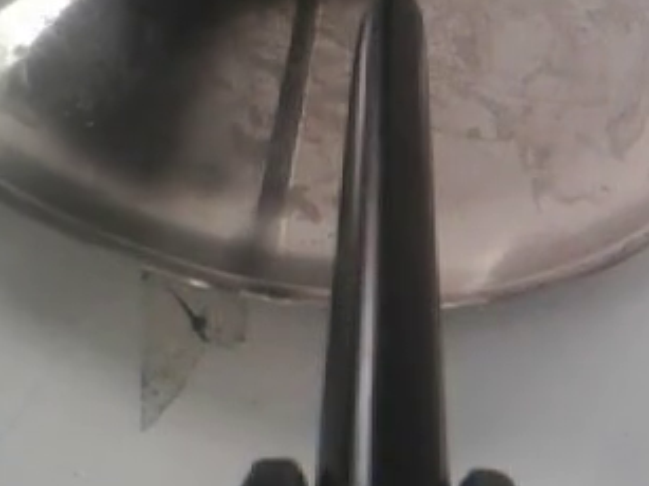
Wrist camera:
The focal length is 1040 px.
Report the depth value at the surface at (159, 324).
207 millimetres.

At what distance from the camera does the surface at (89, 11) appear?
226 millimetres.

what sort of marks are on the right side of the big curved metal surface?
it has uneven, blotchy smudges on it.

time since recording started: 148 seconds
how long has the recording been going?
it's been going for 148 seconds.

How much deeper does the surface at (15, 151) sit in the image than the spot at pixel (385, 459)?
94 millimetres.

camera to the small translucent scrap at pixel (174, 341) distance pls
206 millimetres.

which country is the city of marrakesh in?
marrakesh is in morocco.

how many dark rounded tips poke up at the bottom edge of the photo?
there are two of them.

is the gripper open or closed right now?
it looks open.

